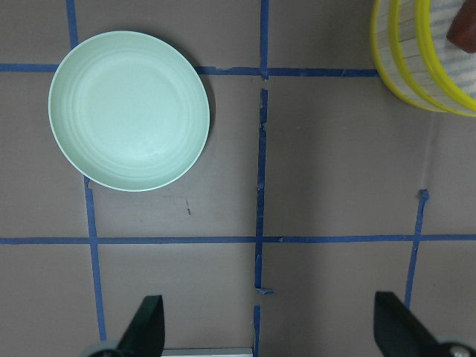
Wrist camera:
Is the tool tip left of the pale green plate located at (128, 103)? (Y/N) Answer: N
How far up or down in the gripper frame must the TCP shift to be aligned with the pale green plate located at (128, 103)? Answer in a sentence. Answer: The vertical component of the pale green plate located at (128, 103)'s offset from the gripper axis, in the wrist image, is 12.3 centimeters up.
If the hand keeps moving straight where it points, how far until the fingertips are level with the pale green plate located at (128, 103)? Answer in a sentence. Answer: Counting only the direction the gripper points, the pale green plate located at (128, 103) is ahead of the jaw tips by 30.5 centimeters.
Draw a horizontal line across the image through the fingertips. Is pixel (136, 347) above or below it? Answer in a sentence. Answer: Pixel (136, 347) appears below the fingertips in the image.
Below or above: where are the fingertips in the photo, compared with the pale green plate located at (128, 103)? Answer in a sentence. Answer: The fingertips appear below the pale green plate located at (128, 103) in the photo.
